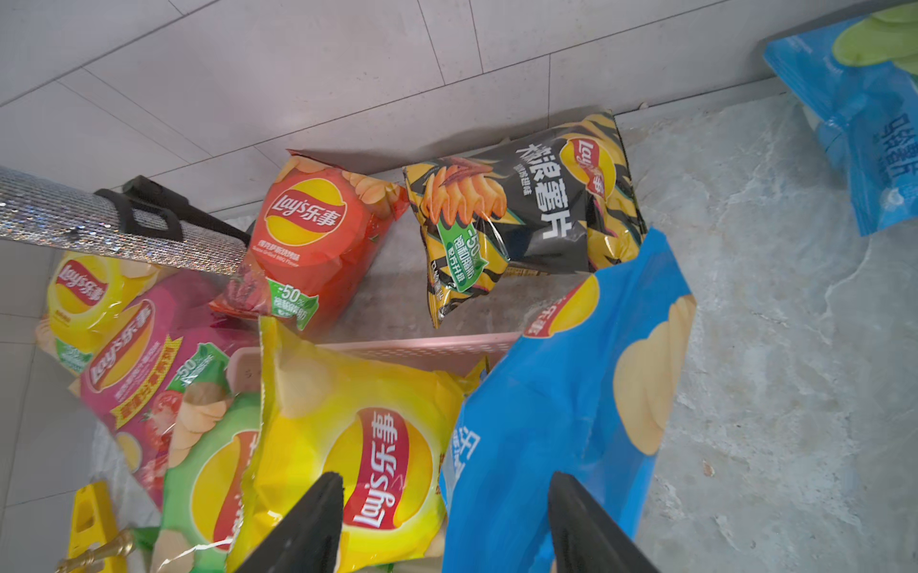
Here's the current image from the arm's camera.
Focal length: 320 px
What is the Euclidean distance from the gripper fingertips to the yellow bag seen at (x=358, y=419)? Round it. Answer: Approximately 13 cm.
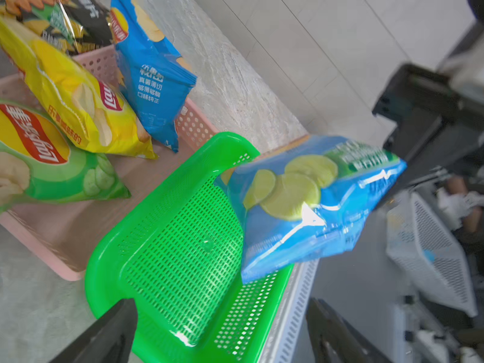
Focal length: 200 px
What is the Euclidean distance from the gripper fingertips to the blue foil chip bag seen at (x=304, y=195)? Round it. Answer: Approximately 8 cm.
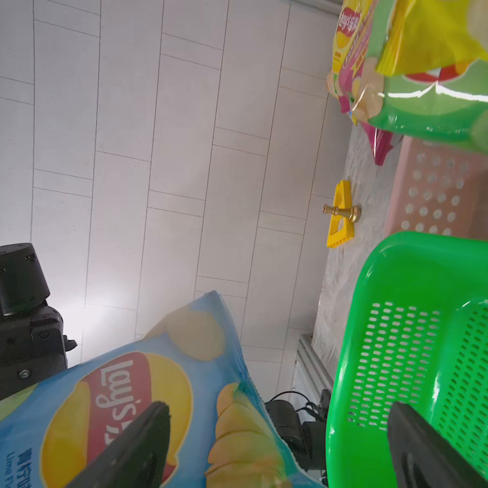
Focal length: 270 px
What is the Euclidean distance from the gripper fingertips to the yellow bag seen at (x=443, y=33)? Round it. Answer: Approximately 18 cm.
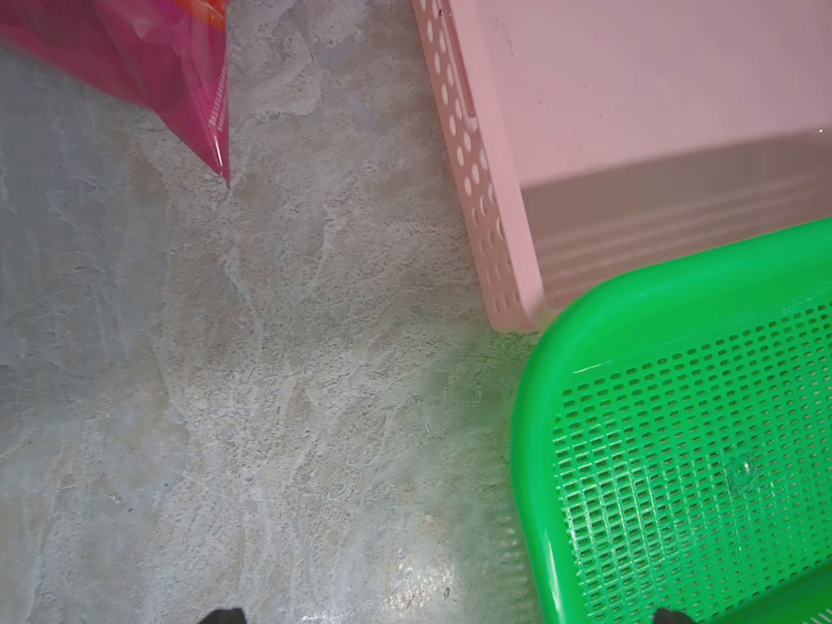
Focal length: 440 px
What is the Euclidean distance from the gripper fingertips to the magenta bag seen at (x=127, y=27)? Round it. Answer: Approximately 19 cm.
